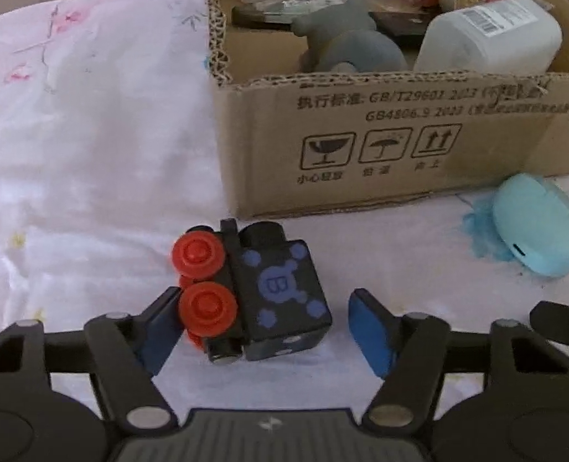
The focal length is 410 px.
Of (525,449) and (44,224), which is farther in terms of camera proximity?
(44,224)

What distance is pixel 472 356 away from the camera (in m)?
0.090

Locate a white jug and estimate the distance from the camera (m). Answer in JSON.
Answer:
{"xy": [490, 34], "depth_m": 0.158}

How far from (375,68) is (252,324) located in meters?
0.112

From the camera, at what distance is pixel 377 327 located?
0.117 m

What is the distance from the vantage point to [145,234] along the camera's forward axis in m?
0.175

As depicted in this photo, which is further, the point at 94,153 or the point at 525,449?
the point at 94,153

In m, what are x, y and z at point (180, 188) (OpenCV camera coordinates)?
(-0.050, -0.020, 0.191)

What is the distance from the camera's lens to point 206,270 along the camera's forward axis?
0.140 meters

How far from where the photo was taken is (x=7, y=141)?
0.197 metres

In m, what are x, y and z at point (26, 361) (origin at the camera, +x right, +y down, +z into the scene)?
(-0.053, 0.028, 0.071)

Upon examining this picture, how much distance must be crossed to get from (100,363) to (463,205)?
0.183 m

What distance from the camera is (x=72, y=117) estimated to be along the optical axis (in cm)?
21.0

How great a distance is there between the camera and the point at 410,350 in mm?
85

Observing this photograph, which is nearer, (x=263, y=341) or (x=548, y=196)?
(x=263, y=341)

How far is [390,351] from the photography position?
107 mm

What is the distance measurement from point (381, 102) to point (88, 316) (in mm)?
140

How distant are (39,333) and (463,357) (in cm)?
10.1
